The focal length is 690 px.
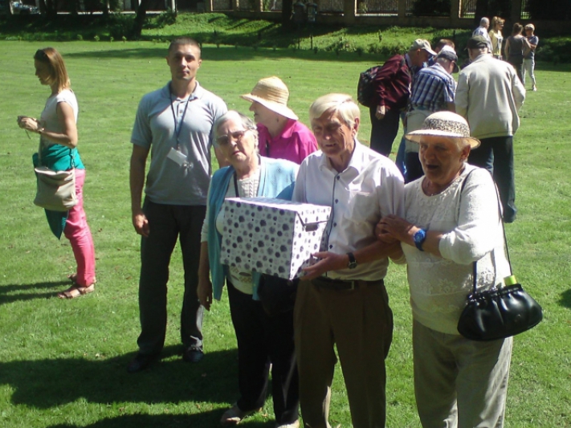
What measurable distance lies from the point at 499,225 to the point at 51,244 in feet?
18.8

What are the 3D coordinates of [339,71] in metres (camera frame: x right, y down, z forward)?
(1.95, -5.15, 24.89)

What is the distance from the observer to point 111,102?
17205mm

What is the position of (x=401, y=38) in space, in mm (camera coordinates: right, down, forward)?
(6587, -10017, 39107)

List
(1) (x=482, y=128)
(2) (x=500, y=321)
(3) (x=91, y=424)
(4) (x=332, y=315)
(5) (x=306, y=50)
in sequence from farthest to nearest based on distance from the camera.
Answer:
(5) (x=306, y=50) → (1) (x=482, y=128) → (3) (x=91, y=424) → (4) (x=332, y=315) → (2) (x=500, y=321)

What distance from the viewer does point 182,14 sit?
5416 centimetres

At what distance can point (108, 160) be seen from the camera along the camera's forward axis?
37.4 feet

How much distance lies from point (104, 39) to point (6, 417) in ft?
130

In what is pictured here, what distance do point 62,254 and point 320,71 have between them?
61.0ft

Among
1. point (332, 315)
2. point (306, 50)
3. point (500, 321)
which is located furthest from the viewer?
point (306, 50)

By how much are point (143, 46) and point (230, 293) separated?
113 feet

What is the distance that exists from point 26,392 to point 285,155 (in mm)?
2364

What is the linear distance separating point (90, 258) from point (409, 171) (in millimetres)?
3925

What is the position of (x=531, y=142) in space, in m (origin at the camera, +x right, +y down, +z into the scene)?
(4.57, -1.33, 12.74)

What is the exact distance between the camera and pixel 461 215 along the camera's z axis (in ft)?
9.99

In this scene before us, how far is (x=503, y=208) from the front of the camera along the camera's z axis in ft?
26.4

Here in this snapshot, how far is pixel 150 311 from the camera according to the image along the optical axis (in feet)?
16.2

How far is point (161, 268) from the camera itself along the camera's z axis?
16.1ft

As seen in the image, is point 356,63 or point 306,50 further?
point 306,50

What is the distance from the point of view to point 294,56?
3203 cm

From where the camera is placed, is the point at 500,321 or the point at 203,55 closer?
the point at 500,321

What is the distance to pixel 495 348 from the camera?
315 centimetres

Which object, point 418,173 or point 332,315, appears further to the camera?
point 418,173
